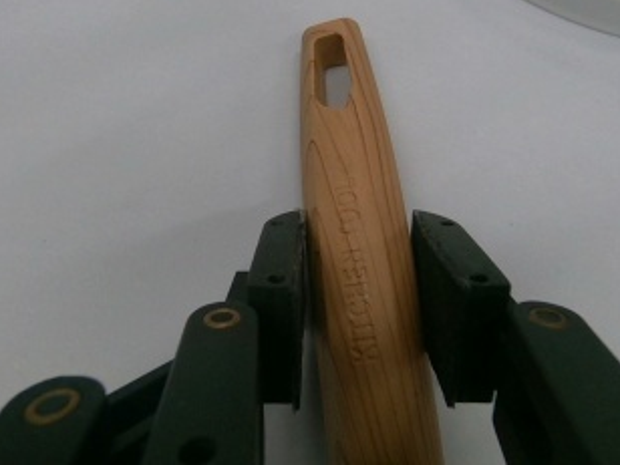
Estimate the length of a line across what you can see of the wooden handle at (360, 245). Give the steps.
Physical span: about 2.0 cm
Opposite edges: (312, 253), (410, 238)
Apparent span = sqrt((410 - 312)^2 + (253 - 238)^2) = 99 px
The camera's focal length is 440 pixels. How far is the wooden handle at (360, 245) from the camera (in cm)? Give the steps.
Distance = focal length * physical span / apparent span = 440 * 2.0 / 99 = 8.9 cm
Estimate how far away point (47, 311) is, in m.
0.109
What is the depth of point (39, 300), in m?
0.110
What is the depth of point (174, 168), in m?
0.118
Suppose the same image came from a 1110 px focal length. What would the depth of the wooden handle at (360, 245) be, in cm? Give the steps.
Distance = focal length * physical span / apparent span = 1110 * 2.0 / 99 = 22.4 cm
